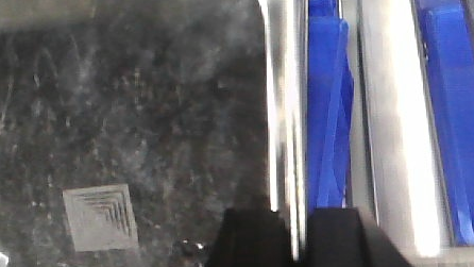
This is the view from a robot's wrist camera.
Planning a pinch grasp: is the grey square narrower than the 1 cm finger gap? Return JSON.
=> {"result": false}
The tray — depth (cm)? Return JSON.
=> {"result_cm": 16.3}
